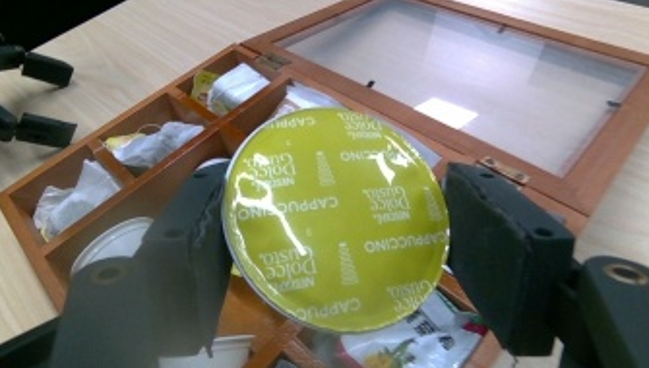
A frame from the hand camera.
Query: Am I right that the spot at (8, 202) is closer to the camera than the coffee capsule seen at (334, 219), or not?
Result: no
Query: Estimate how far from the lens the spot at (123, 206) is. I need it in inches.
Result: 9.3 in
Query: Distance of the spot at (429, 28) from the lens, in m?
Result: 0.375 m
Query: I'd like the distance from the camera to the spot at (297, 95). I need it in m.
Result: 0.285 m
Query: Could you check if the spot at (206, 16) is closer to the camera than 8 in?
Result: no
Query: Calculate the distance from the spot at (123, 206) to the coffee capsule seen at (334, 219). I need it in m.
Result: 0.191 m
